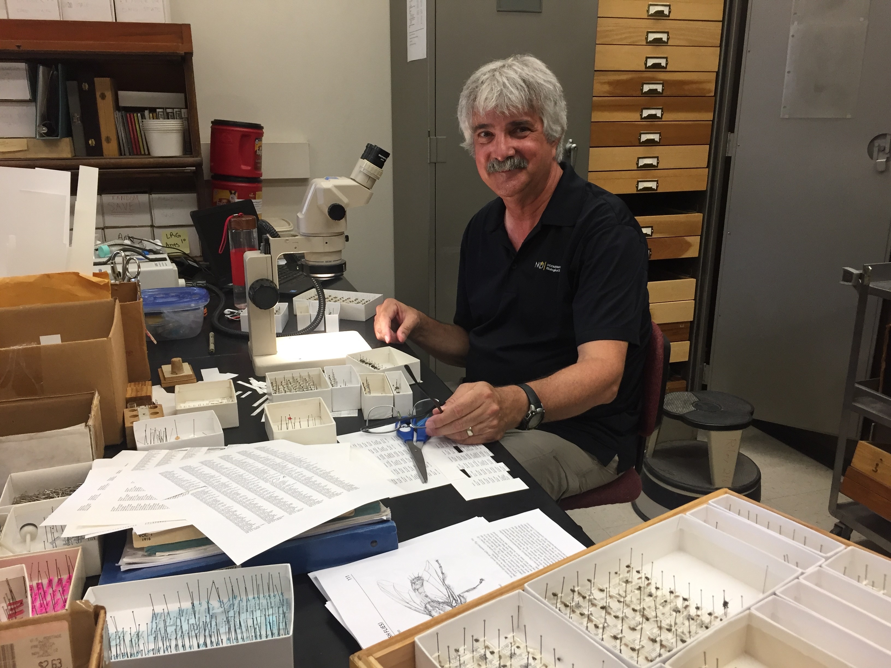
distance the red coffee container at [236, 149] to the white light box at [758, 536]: 6.3 ft.
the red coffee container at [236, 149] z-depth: 8.4 ft.
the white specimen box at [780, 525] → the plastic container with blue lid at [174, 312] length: 3.9 ft.
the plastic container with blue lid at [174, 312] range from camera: 5.9 ft.
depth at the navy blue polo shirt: 5.5 ft.
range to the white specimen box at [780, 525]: 3.4 ft.
